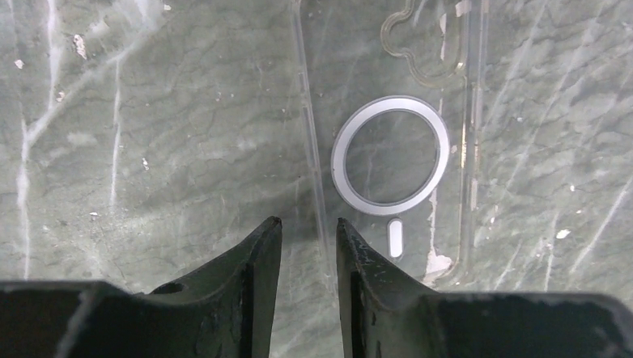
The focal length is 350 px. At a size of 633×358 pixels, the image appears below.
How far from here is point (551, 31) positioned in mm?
152

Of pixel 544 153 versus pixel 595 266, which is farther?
pixel 595 266

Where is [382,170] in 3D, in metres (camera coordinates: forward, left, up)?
(0.159, -0.030, 0.004)

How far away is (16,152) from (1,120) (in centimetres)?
1.2

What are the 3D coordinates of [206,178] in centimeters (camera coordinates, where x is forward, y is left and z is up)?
(14.4, 4.5, 0.0)

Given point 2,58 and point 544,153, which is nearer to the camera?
point 2,58

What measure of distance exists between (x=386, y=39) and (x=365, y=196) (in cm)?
6.8

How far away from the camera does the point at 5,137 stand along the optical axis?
4.89 inches

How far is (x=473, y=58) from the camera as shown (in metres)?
0.149

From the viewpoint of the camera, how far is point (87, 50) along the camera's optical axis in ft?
0.394

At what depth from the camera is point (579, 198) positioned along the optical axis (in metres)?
0.190

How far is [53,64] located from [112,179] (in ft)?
0.144

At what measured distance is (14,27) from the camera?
0.114 m

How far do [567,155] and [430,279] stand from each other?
9.7 cm

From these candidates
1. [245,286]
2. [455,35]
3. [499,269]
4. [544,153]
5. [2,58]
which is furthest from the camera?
[499,269]

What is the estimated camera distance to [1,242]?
0.447 ft

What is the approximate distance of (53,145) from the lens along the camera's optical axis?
5.05 inches

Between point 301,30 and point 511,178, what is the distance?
5.00 inches

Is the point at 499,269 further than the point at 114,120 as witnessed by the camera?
Yes

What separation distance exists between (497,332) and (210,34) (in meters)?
0.128

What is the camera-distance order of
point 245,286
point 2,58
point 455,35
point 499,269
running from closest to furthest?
point 245,286 < point 2,58 < point 455,35 < point 499,269

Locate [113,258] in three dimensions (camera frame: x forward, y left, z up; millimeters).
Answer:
(147, 85, -33)

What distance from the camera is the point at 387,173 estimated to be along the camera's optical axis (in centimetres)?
16.0
